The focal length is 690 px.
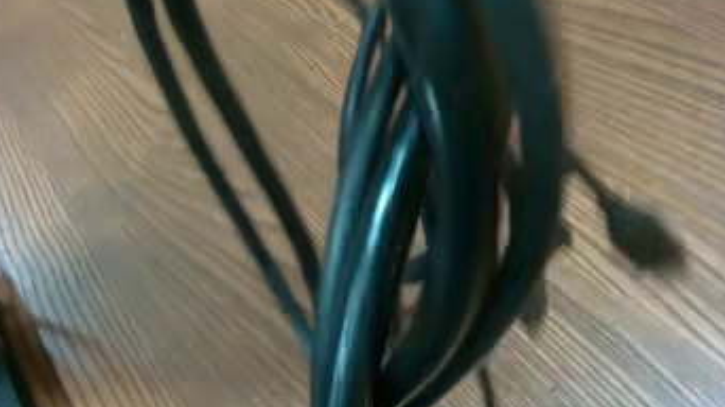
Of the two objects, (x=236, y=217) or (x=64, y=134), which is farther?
(x=64, y=134)

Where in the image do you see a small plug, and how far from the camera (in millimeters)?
[639,236], 390 millimeters

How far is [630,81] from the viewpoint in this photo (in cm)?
45.0

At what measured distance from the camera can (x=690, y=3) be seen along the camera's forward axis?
0.470 m

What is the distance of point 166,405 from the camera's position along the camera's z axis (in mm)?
425

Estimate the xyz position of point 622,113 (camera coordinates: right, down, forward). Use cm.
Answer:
(16.4, -5.7, 43.9)

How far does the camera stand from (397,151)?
8.9cm

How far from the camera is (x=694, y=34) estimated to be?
0.455 m

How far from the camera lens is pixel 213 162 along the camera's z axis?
510mm

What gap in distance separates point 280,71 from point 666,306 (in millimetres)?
344

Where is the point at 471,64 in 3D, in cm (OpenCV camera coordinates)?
(1.3, -1.6, 8.2)

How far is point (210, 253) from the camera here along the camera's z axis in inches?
18.96

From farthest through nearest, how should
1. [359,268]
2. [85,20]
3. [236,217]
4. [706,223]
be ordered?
[85,20]
[236,217]
[706,223]
[359,268]

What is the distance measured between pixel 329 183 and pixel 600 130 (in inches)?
7.16

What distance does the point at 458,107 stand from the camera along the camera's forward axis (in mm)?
84

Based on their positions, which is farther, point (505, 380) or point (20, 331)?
point (20, 331)

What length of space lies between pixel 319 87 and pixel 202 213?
133 millimetres

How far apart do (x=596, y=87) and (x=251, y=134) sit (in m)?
0.246
